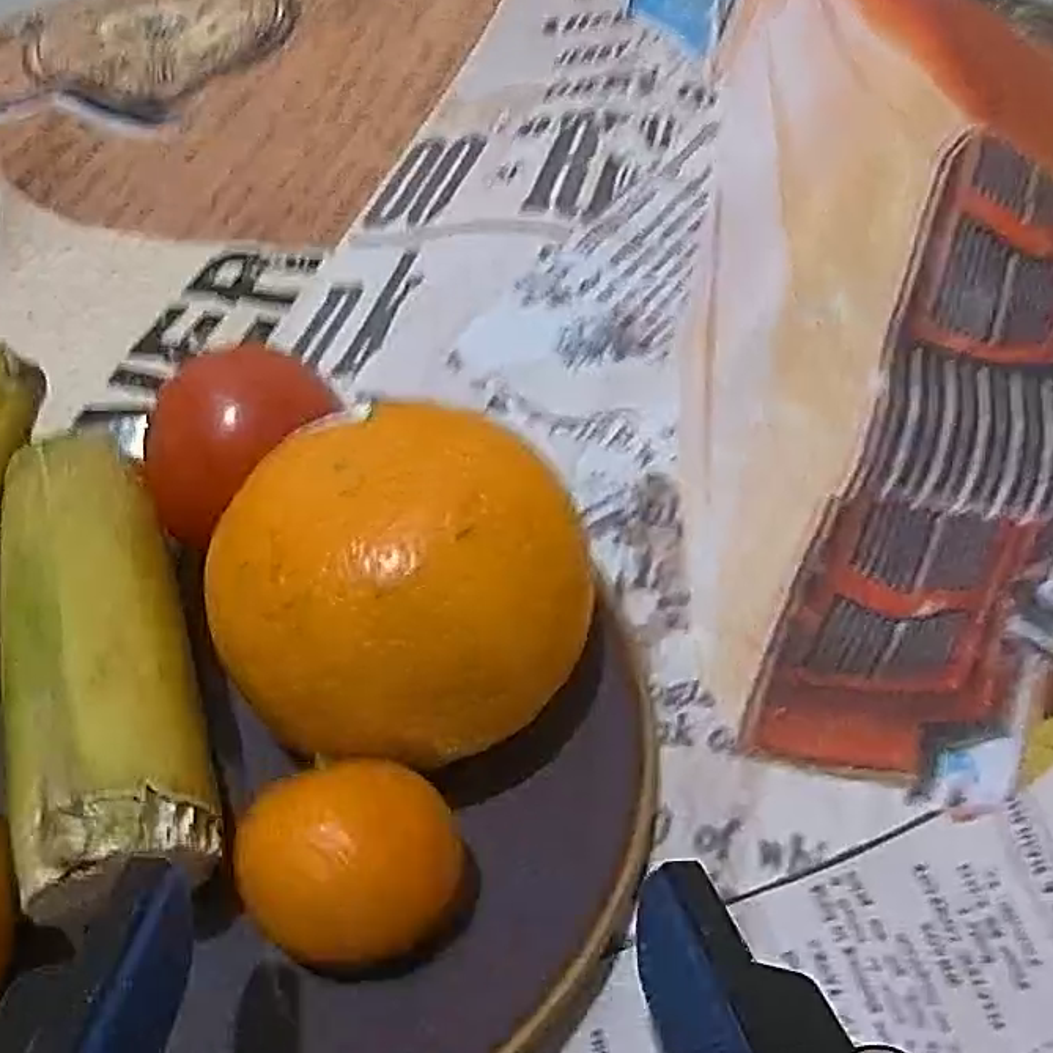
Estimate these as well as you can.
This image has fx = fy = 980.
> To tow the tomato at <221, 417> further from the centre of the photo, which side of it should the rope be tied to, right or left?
Left
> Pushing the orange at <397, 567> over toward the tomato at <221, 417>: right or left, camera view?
Left
